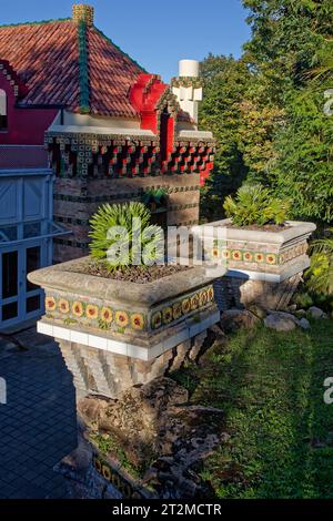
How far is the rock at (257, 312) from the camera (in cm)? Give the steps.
Opposite edges: (249, 304), (265, 316)
Real size: about 38.0 cm
Size in pixels = sqrt((265 - 249)^2 + (316 - 304)^2) = 20 px
Focal length: about 520 px
Distance = focal length * real size / size in pixels = 520 * 38.0 / 20 = 988.0 cm
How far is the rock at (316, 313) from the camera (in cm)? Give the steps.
Opposite edges: (308, 312), (324, 312)
Real size: about 31.0 cm
Size in pixels = 324 - 308 = 16 px
Distance = focal length * real size / size in pixels = 520 * 31.0 / 16 = 1007.5 cm
